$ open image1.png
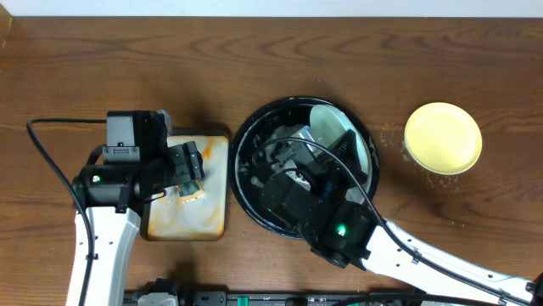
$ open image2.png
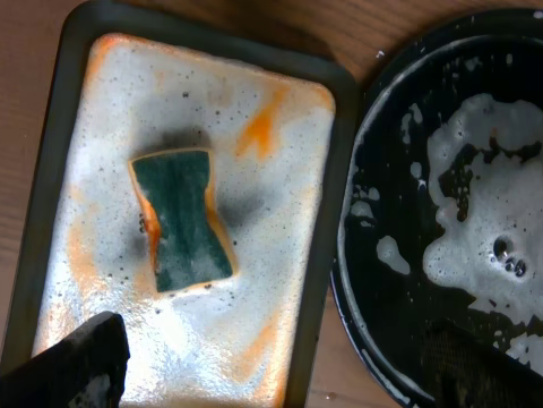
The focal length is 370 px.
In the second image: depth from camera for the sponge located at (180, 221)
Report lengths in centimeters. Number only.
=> 23.6
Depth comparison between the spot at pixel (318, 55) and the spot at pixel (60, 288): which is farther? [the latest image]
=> spot at pixel (318, 55)
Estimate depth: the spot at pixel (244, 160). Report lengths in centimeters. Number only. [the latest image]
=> 26.8
